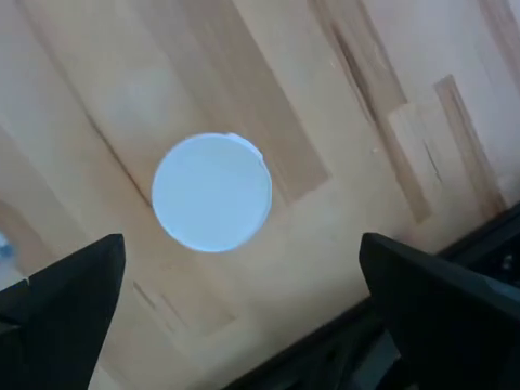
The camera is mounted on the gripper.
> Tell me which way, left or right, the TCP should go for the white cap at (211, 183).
That's left.
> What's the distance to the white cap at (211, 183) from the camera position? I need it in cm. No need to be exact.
Roughly 14 centimeters from the viewpoint.
